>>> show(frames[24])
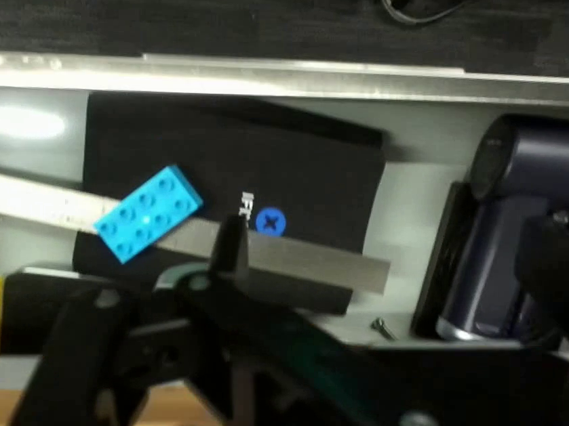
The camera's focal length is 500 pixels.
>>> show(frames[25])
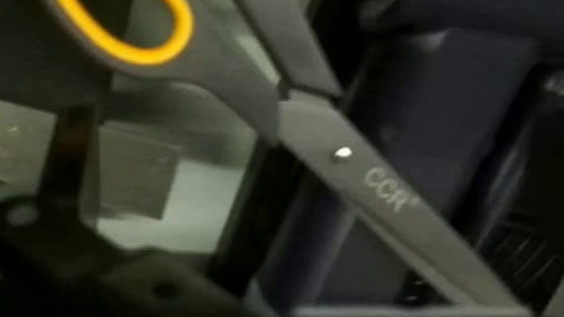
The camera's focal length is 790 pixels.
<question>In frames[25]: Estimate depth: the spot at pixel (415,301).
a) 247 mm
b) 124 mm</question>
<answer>a) 247 mm</answer>
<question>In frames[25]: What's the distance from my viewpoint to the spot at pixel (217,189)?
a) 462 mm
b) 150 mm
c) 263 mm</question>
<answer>c) 263 mm</answer>
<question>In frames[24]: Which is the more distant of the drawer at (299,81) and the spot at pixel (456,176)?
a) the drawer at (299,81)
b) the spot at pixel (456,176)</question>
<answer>b) the spot at pixel (456,176)</answer>
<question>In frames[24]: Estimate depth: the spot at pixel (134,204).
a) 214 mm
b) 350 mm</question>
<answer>b) 350 mm</answer>
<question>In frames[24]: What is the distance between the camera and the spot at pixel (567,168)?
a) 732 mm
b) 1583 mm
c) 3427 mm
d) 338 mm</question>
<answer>d) 338 mm</answer>
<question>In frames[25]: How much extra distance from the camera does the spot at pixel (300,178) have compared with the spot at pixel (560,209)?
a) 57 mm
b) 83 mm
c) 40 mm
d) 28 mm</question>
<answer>b) 83 mm</answer>
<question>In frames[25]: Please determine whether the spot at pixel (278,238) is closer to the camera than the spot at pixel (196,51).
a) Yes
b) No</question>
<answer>b) No</answer>
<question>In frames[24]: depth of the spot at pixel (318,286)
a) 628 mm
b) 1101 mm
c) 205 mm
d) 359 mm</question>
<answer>d) 359 mm</answer>
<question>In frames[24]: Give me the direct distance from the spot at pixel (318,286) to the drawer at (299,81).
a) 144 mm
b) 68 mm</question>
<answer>a) 144 mm</answer>
